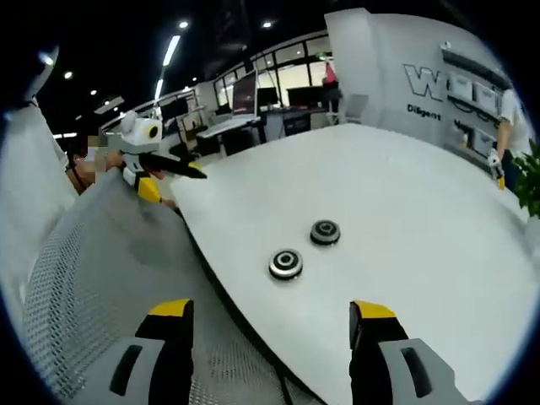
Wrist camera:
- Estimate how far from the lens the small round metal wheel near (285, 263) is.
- Looks like 20 cm.
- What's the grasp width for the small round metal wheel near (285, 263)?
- 4 cm, roughly.
